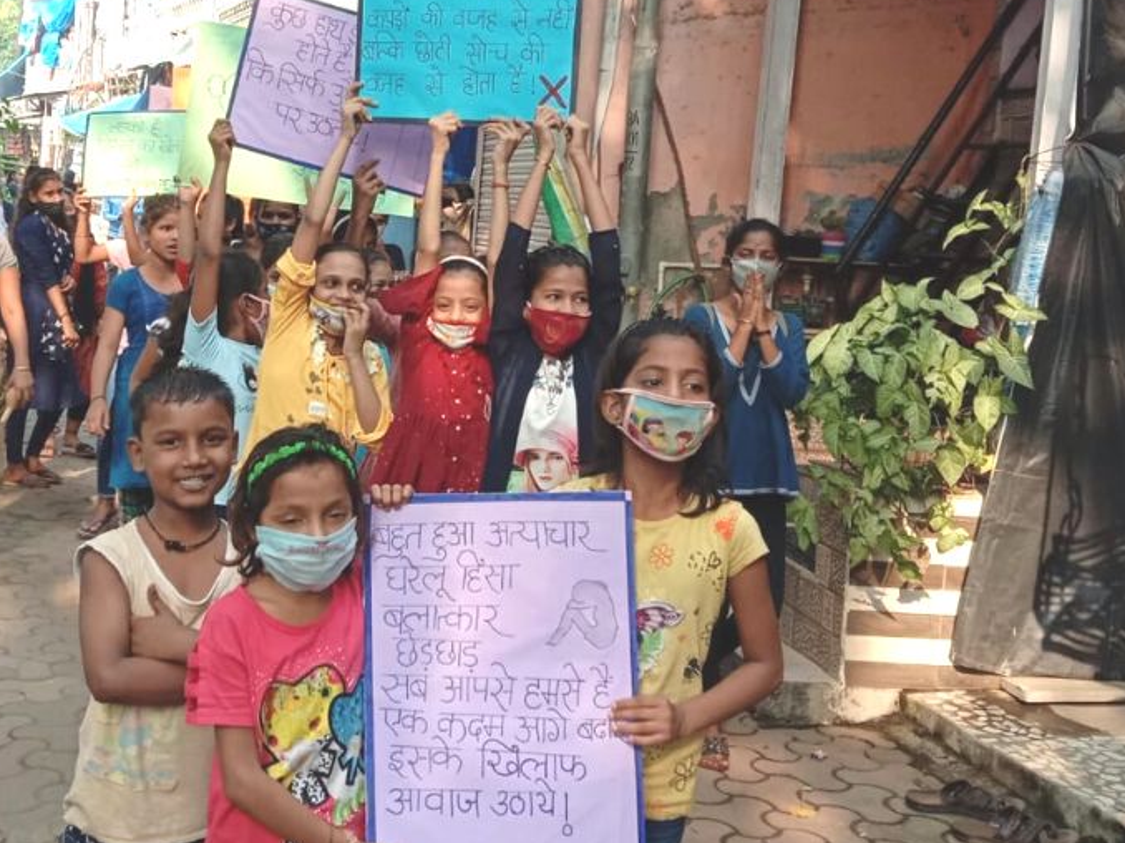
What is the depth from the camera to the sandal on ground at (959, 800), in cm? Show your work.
Edges: (904, 796), (1014, 810)
Actual size across the line of sight ≈ 37.4 cm
Size in pixels = √((1014 - 904)² + (810 - 796)²) = 111 px
Focal length ≈ 1330 px
Distance from the camera = focal length × actual size / size in pixels = 1330 × 37.4 / 111 = 448.1 cm
